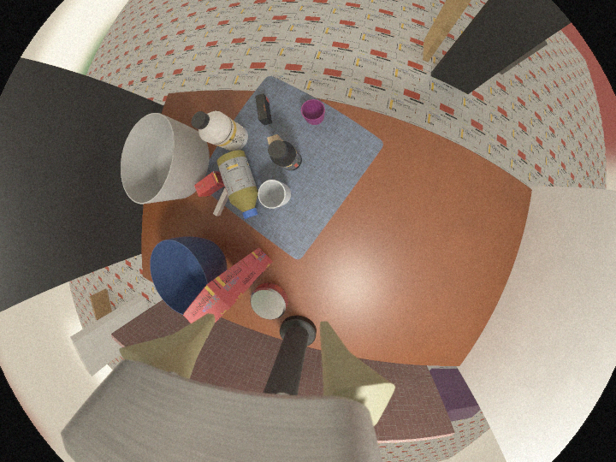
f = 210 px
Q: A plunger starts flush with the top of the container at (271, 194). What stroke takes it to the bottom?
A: About 57 mm.
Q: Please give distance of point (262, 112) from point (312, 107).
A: About 105 mm.
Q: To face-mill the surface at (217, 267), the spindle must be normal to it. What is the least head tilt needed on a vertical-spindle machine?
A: About 81 deg.
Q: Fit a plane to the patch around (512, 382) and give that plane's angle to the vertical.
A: About 0 deg.
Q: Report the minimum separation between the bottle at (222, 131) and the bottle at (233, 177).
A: About 18 mm.
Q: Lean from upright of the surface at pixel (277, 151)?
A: About 90 deg.
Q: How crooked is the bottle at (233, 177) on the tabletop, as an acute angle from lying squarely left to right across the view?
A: About 70 deg.
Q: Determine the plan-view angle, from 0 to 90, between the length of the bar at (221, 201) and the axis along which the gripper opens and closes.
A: About 60 deg.
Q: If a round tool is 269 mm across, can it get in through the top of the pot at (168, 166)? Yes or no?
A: No.
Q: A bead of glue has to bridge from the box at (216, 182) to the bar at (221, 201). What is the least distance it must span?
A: About 9 mm.
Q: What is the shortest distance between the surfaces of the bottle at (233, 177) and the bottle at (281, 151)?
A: About 60 mm.
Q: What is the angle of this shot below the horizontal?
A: About 78 deg.
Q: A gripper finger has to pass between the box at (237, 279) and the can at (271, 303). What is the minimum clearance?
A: About 16 mm.
